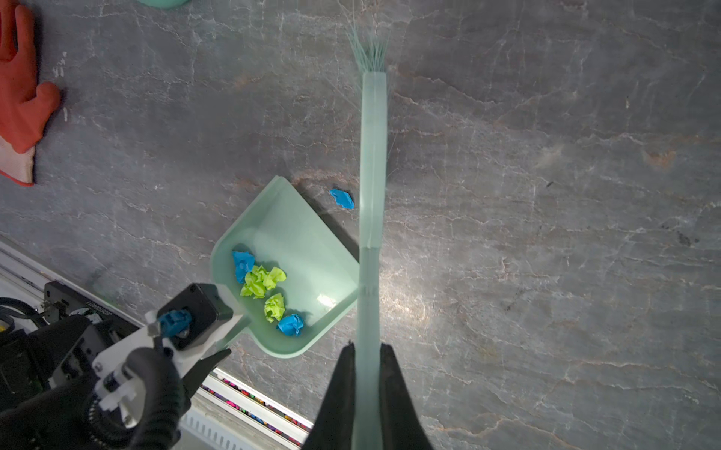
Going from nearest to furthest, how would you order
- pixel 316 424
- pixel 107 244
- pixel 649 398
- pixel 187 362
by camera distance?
1. pixel 316 424
2. pixel 187 362
3. pixel 649 398
4. pixel 107 244

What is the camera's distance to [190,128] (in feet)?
0.961

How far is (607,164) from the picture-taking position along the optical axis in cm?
20.8

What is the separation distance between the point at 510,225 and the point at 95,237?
53.7cm

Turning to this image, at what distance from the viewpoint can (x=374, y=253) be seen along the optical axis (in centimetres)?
10.7

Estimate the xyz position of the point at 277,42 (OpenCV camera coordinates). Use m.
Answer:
(-0.087, -0.163, 0.252)

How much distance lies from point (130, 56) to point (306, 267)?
1.017 ft

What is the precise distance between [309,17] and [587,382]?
42.2 centimetres

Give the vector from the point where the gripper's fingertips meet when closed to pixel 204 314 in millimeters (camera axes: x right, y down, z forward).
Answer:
(-106, 11, 74)

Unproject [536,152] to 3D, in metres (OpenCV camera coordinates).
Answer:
(0.147, -0.052, 0.218)

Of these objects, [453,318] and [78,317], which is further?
[78,317]

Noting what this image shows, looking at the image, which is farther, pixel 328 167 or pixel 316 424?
pixel 328 167

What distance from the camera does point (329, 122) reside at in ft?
0.834

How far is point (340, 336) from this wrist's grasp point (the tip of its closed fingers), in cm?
22.0

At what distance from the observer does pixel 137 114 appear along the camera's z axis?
307 mm

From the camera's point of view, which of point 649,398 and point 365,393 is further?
point 649,398

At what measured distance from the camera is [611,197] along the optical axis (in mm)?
212

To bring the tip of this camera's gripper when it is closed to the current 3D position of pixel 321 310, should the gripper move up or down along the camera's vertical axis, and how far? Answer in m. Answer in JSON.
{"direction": "down", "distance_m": 0.051}

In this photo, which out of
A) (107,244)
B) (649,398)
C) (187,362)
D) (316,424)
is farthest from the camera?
(107,244)

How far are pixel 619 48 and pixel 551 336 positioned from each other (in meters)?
0.235

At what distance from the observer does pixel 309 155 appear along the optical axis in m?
0.265

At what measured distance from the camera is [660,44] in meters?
0.188

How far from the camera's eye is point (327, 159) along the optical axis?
26.2 cm

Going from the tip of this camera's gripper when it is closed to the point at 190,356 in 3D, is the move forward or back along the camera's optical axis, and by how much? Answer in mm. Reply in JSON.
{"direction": "forward", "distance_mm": 76}

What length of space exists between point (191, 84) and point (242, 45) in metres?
0.076

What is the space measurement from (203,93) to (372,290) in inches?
11.89

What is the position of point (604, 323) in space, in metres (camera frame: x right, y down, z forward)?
(0.217, 0.091, 0.230)
